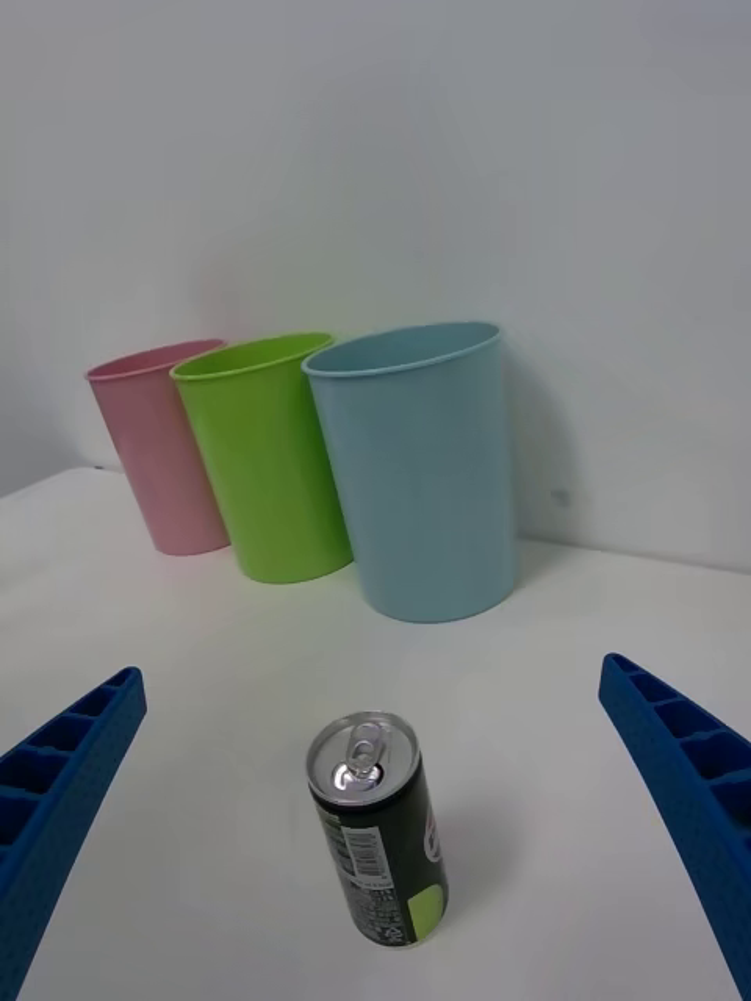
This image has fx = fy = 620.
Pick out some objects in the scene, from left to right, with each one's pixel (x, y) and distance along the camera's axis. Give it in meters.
pink bin: [146, 421], 0.657 m
green bin: [251, 410], 0.543 m
black beverage can: [366, 779], 0.266 m
light blue bin: [415, 424], 0.444 m

